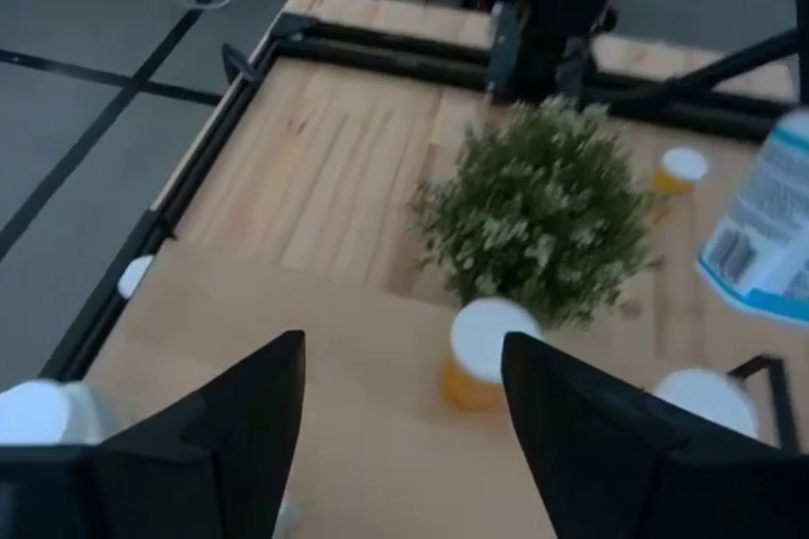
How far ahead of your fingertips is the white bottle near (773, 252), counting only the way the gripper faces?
roughly 5.4 cm
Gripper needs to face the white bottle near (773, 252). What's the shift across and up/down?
right: 12.3 cm; up: 0.8 cm
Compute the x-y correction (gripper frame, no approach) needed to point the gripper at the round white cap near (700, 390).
right: 15.2 cm; down: 7.9 cm
